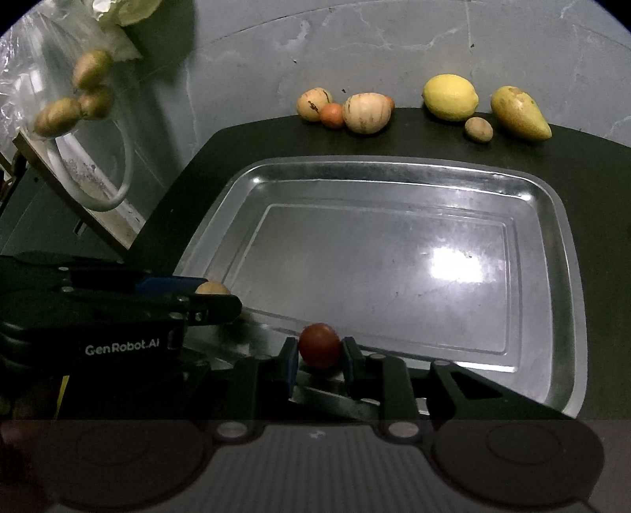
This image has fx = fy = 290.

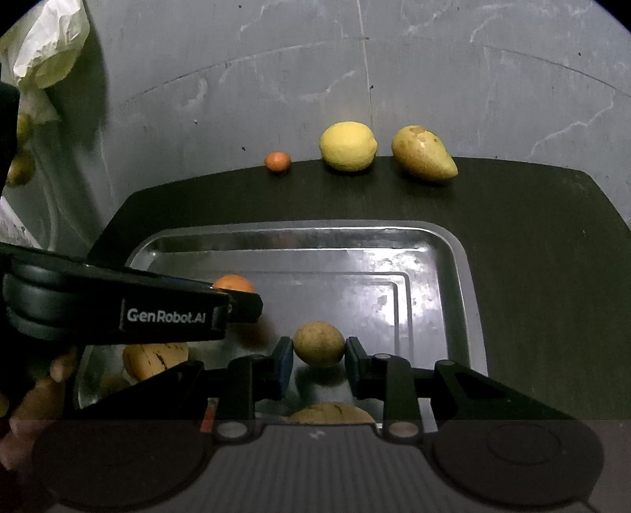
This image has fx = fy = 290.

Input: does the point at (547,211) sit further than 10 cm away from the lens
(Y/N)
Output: Y
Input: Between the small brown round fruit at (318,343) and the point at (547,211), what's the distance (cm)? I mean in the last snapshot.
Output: 28.4 cm
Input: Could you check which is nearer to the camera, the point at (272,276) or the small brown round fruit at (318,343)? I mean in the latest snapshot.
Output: The small brown round fruit at (318,343)
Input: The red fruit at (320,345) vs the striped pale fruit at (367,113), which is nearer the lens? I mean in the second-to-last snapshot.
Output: The red fruit
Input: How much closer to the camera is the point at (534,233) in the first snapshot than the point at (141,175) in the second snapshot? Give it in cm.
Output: 19.5 cm
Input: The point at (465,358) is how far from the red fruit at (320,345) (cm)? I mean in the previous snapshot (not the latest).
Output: 8.9 cm
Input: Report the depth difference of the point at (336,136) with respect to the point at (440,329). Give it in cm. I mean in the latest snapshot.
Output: 7.8 cm
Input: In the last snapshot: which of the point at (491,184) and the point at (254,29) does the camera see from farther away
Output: The point at (491,184)
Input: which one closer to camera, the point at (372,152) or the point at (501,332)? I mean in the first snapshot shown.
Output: The point at (501,332)
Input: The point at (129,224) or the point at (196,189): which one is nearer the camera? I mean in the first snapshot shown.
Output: The point at (196,189)
